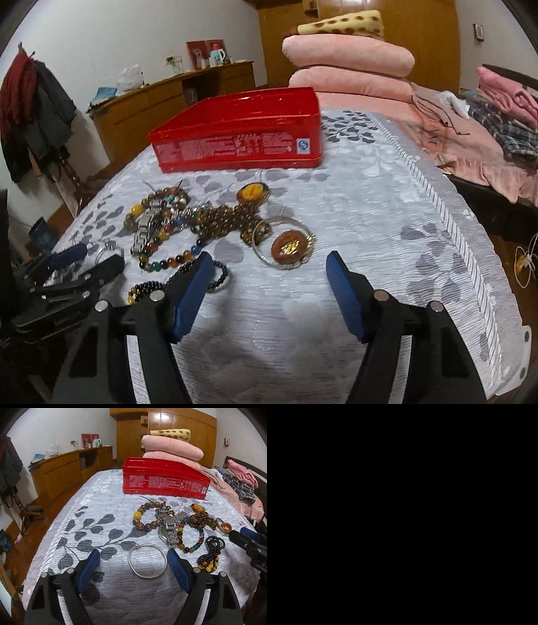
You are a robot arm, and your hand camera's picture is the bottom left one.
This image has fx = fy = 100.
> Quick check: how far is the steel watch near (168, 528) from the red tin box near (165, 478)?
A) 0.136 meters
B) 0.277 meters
A) 0.136 meters
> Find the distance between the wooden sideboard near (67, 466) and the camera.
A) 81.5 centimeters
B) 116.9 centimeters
B) 116.9 centimeters
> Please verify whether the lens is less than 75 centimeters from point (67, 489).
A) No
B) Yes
A) No
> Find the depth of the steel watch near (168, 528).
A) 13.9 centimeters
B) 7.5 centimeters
A) 13.9 centimeters
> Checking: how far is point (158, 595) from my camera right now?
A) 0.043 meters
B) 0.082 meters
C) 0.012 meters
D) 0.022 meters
B) 0.082 meters
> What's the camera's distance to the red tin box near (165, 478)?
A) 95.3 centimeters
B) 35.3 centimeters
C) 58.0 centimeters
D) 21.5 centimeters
D) 21.5 centimeters
